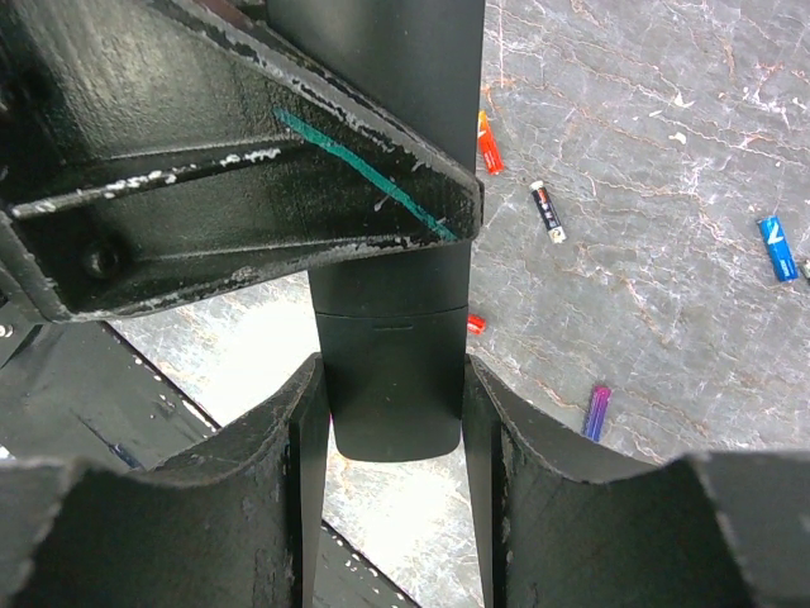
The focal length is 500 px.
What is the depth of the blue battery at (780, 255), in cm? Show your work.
Actual size ≈ 4.1 cm
Endpoints: (767, 218), (789, 280)
Size in pixels = sqrt((789 - 767)^2 + (280 - 218)^2) = 66 px
Depth = focal length * actual size / size in pixels = 500 * 4.1 / 66 = 31.1 cm
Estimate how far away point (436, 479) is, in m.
0.331
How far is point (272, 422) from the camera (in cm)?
9.3
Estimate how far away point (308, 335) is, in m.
0.342
